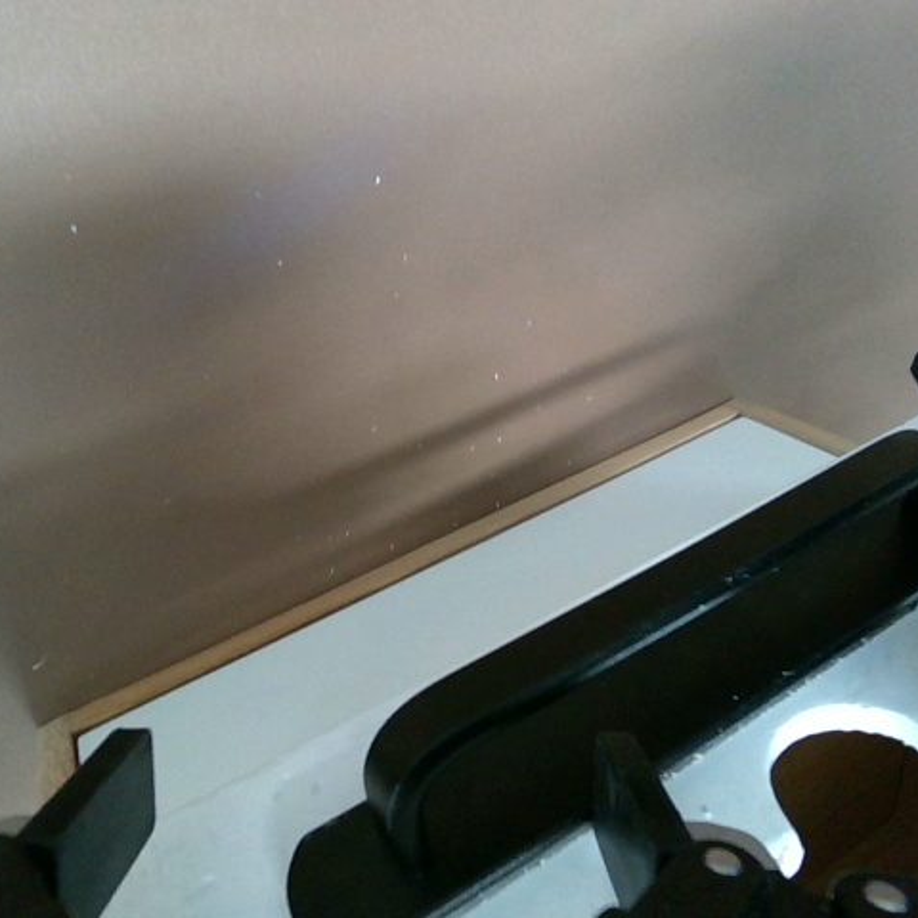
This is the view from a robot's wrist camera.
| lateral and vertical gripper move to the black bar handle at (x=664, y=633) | 0.063m to the right, 0.027m up |
